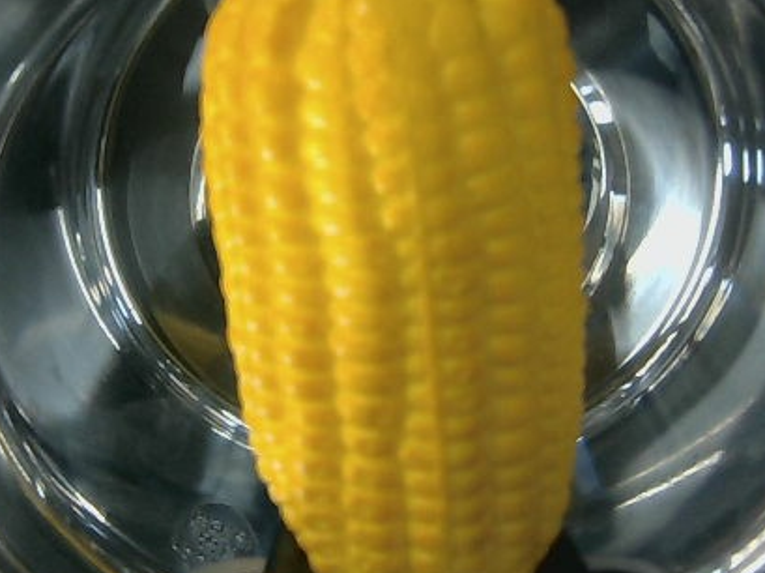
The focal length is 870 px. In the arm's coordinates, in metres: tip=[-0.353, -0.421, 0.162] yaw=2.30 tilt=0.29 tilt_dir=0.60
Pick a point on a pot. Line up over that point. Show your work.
Pot: at (19, 448)
Spot straight below the gripper: (392, 190)
Gap right in the image ≈ -0.093 m
Gap up in the image ≈ -0.019 m
Image right, in the arm's axes = (cos(yaw), sin(yaw)) = (cos(2.30), sin(2.30)) = (-0.666, 0.746)
Image up, in the arm's axes = (-sin(yaw), cos(yaw)) = (-0.746, -0.666)
Move = gap right · image right + gap up · image up = -0.093 · (-0.666, 0.746) + (-0.019) · (-0.746, -0.666) = (0.076, -0.057) m
Target = tip + move = (-0.353, -0.421) + (0.076, -0.057) = (-0.277, -0.478) m
Length of the move = √(0.076² + (-0.057)²) = 0.095 m
Lined up before moving (within 0.02 m)? 0.095 ≥ 0.02, so no
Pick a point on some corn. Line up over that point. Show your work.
Corn: at (388, 111)
Spot straight below the gripper: (392, 190)
Gap right in the image ≈ -0.005 m
Gap up in the image ≈ 0.085 m
Image right, in the arm's axes = (cos(yaw), sin(yaw)) = (cos(2.30), sin(2.30)) = (-0.666, 0.746)
Image up, in the arm's axes = (-sin(yaw), cos(yaw)) = (-0.746, -0.666)
Move = gap right · image right + gap up · image up = -0.005 · (-0.666, 0.746) + 0.085 · (-0.746, -0.666) = (-0.060, -0.060) m
Target = tip + move = (-0.353, -0.421) + (-0.060, -0.060) = (-0.413, -0.481) m
Length of the move = √((-0.060)² + (-0.060)²) = 0.085 m
Lined up before moving (within 0.02 m)? 0.085 ≥ 0.02, so no
